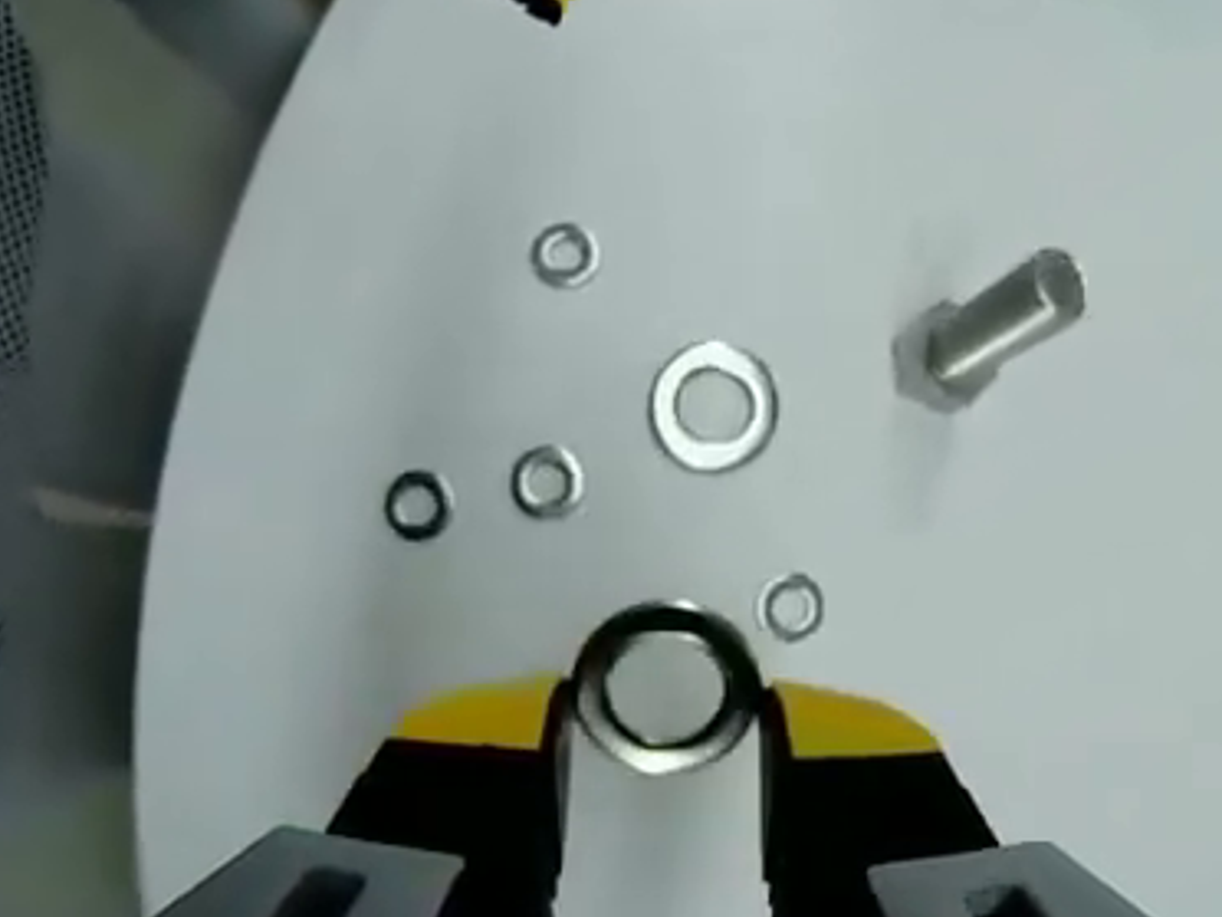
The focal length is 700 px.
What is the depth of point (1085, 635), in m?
0.18
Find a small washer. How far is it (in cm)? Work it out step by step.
Position in the image: (698, 451)
Opposite edges: (714, 343), (714, 471)
Span in pixels = 471 - 343 = 128 px
True span ~ 3.7 cm
Distance = focal length * true span / span in pixels = 700 * 3.7 / 128 = 20.2 cm
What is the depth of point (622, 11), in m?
0.23
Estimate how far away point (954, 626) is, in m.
0.18
